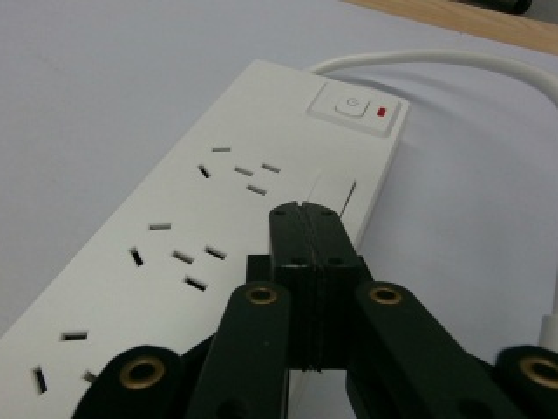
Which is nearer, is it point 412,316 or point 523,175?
point 412,316

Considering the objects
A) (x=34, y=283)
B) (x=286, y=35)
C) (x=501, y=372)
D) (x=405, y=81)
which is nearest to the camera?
(x=501, y=372)

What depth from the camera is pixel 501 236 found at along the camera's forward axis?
165mm

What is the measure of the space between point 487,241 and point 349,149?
71mm

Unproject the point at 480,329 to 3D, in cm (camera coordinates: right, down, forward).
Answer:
(7.3, 4.4, 14.0)

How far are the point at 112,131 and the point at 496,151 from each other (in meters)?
0.200

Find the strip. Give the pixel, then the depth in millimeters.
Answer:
(194, 236), 131 millimeters

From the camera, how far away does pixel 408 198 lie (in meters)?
0.177

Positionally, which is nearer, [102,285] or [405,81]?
[102,285]

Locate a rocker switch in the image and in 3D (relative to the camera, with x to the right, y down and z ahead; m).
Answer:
(358, 110), at (0.035, -0.044, 0.171)

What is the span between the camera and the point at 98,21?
270 mm

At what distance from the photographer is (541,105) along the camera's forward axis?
221 mm

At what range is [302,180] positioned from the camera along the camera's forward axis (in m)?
0.148

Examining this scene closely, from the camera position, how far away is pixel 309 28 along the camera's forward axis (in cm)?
26.8

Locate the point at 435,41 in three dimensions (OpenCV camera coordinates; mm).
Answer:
(106, -115, 261)

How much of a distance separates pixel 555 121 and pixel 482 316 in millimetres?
136

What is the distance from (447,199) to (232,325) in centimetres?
14.5

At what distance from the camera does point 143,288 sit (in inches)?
4.68

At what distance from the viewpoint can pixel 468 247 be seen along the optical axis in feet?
0.530
